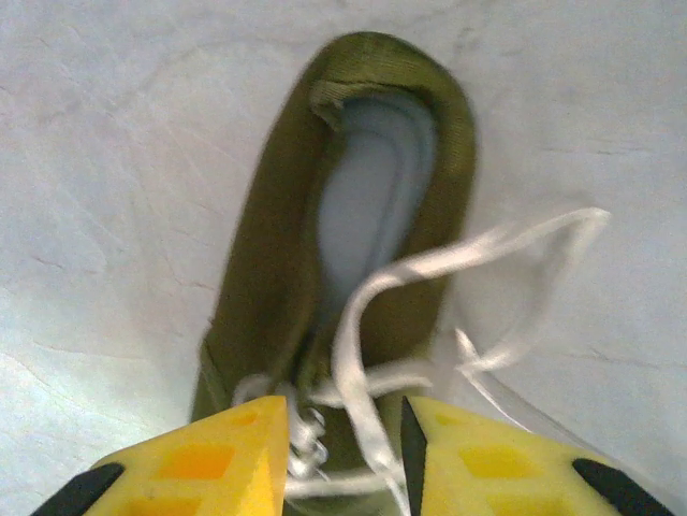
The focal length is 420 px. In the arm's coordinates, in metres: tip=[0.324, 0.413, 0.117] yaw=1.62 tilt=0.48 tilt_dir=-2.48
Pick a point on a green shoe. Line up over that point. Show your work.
Green shoe: at (363, 180)
Where the gripper would land: (389, 350)
Error right in the image ≈ -0.013 m
Error up in the image ≈ 0.061 m
Image right, in the arm's axes = (cos(yaw), sin(yaw)) = (cos(1.62), sin(1.62)) = (-0.049, 0.999)
Image up, in the arm's axes = (-sin(yaw), cos(yaw)) = (-0.999, -0.049)
Move = error right · image right + error up · image up = -0.013 · (-0.049, 0.999) + 0.061 · (-0.999, -0.049) = (-0.060, -0.016) m
Goal = tip + move = (0.324, 0.413) + (-0.060, -0.016) = (0.264, 0.397) m
Distance to move = √((-0.060)² + (-0.016)²) = 0.062 m
Lined up before the move (within 0.02 m)? 0.062 ≥ 0.02, so no
